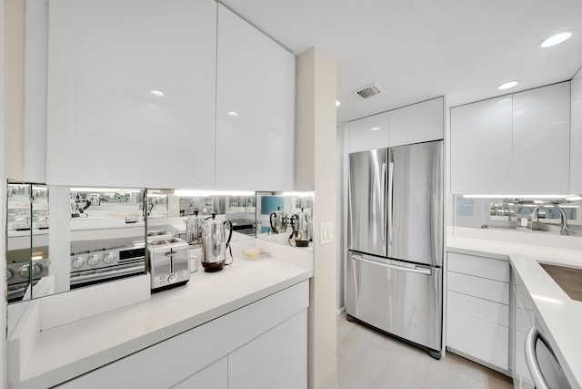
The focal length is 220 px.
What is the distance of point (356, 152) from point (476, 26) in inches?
55.3

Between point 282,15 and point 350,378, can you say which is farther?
point 350,378

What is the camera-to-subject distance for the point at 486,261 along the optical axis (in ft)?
5.88

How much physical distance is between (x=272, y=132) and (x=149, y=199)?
0.84 meters

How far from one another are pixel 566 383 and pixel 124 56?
1983mm

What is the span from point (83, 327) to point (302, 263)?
3.42ft

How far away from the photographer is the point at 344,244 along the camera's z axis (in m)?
2.62

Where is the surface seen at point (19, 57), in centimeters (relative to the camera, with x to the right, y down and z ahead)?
(-84, -42, 67)

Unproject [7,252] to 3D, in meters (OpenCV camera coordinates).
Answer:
(-0.82, 0.17, 0.63)

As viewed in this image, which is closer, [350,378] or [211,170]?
[211,170]

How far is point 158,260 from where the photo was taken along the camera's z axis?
3.43 ft

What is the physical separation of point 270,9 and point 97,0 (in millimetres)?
743

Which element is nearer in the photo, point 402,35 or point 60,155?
point 60,155

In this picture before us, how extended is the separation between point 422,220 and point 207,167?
1.93 m

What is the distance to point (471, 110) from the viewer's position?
2.23 m

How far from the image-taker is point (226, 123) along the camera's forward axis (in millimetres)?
1168

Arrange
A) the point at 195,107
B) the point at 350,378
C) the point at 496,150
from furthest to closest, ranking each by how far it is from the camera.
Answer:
the point at 496,150 → the point at 350,378 → the point at 195,107

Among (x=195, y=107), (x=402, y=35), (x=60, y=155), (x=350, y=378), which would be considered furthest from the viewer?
(x=350, y=378)

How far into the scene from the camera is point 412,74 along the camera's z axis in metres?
1.68

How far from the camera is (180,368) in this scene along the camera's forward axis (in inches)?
31.3

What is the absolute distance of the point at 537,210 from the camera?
6.77 feet

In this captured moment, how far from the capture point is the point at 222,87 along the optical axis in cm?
114

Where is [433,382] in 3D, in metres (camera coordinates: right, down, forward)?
(1.11, 1.47, 1.69)
